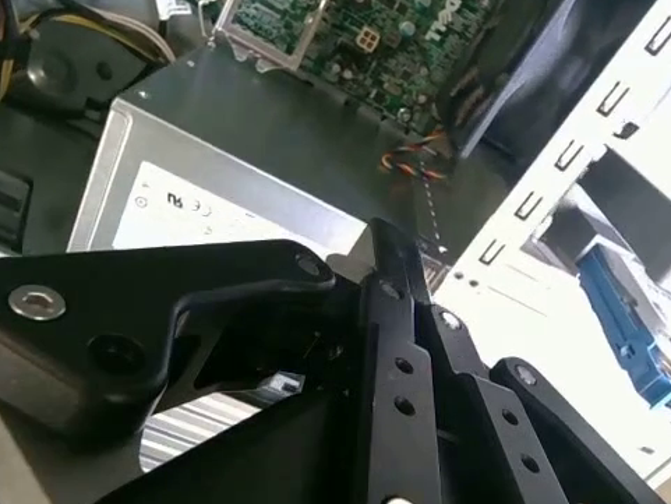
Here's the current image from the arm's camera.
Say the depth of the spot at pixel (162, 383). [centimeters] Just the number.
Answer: 7.1
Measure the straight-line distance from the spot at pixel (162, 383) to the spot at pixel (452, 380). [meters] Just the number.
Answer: 0.053
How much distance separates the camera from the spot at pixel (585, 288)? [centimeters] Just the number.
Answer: 33.7
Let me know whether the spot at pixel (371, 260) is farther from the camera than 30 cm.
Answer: nope
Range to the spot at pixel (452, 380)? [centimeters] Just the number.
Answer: 10.0
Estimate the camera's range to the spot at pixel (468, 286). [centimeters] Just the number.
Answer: 21.4
